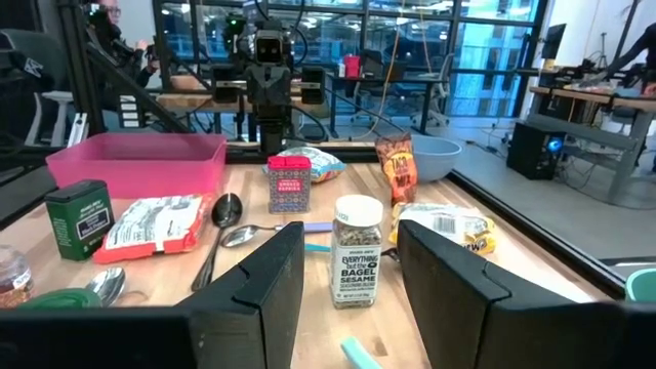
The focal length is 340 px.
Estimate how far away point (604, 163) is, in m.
2.789
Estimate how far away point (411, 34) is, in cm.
472.3
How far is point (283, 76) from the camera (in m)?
0.530
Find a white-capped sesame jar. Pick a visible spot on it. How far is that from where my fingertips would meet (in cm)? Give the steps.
Where the fingertips would meet: pixel (358, 238), depth ≈ 10.9 cm
White-capped sesame jar: pixel (359, 251), depth ≈ 31.2 cm
Forward = object depth - fingertip depth = 31.2 - 10.9 = 20.3 cm
Right of the fingertips ≈ 2.0 cm
Down from the fingertips ≈ 4.7 cm
Straight-line distance = sqrt(forward^2 + right^2 + down^2) = sqrt(20.3^2 + 2.0^2 + 4.7^2) = 20.9 cm
